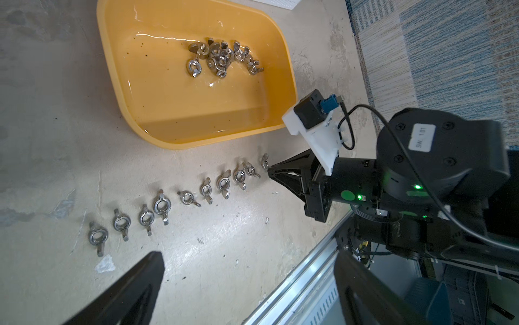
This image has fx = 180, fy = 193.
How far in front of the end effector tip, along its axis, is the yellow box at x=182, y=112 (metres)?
0.191 metres along the approach axis.
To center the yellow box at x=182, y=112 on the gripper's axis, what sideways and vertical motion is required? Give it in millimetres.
Go 95 millimetres to the left and 27 millimetres up.
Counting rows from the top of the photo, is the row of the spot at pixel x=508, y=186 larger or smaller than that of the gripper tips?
The row number is smaller for the spot at pixel x=508, y=186.
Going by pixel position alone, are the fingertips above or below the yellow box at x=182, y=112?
The fingertips appear below the yellow box at x=182, y=112 in the frame.
